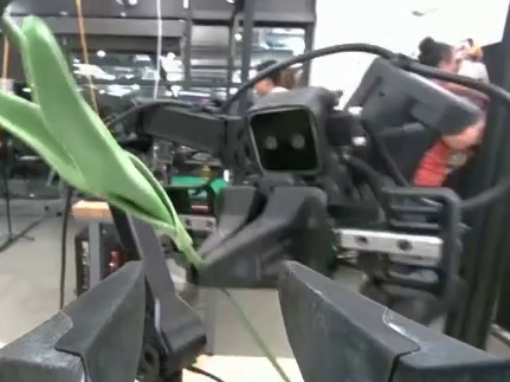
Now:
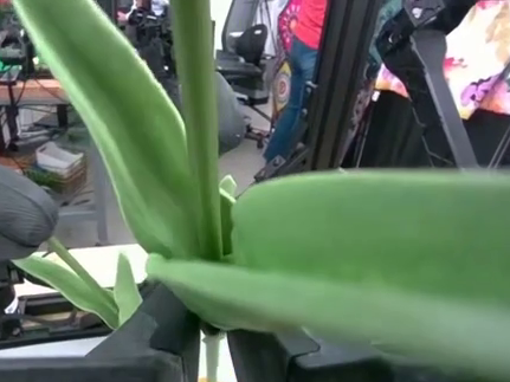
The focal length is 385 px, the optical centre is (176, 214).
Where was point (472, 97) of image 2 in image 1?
out of view
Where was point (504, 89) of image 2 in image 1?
out of view
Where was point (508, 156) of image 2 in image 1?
out of view
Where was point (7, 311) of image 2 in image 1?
out of view
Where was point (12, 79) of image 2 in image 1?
hidden
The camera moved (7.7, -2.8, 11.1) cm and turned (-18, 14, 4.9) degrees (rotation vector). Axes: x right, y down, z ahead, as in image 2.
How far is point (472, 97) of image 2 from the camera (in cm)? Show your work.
Match in image 1: out of view, so can't triangulate
Depth ≈ 174.7 cm
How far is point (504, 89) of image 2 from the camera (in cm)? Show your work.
Match in image 1: out of view, so can't triangulate
Depth ≈ 168.3 cm
